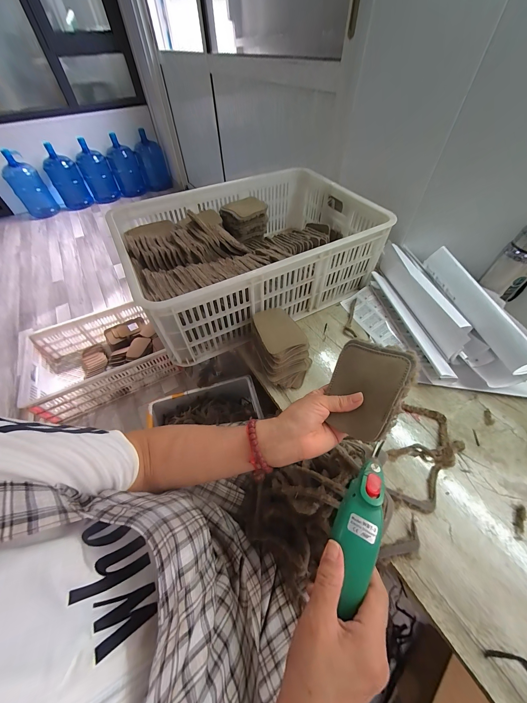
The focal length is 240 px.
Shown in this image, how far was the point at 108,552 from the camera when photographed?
19.0 centimetres

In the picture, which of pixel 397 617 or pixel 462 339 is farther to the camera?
pixel 397 617

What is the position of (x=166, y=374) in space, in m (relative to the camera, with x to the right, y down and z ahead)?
(-0.487, 0.117, 1.225)

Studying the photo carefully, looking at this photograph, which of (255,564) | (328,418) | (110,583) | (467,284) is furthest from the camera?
(467,284)

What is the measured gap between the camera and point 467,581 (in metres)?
0.346

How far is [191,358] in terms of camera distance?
1.848 ft

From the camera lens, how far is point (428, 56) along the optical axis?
0.805 m

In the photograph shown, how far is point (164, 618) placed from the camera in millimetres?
156

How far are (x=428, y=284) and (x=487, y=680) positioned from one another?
2.241 feet

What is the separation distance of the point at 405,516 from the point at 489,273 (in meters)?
0.557

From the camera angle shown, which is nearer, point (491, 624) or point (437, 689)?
point (491, 624)

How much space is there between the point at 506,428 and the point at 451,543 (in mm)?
255

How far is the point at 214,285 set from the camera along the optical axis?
43.7 cm

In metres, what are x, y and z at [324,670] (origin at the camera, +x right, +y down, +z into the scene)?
(0.045, 0.238, 0.182)

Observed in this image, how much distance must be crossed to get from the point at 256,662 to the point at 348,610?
0.148 meters

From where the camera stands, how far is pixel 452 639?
0.312 meters

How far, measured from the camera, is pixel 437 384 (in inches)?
20.56

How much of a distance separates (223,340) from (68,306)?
1780 millimetres

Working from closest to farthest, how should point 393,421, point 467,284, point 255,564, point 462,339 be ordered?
point 393,421 → point 255,564 → point 462,339 → point 467,284

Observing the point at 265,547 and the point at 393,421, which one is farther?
the point at 265,547

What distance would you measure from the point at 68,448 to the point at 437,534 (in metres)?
0.512

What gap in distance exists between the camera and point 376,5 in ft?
2.018

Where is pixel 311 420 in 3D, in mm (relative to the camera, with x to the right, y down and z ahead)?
(58, 84, 296)
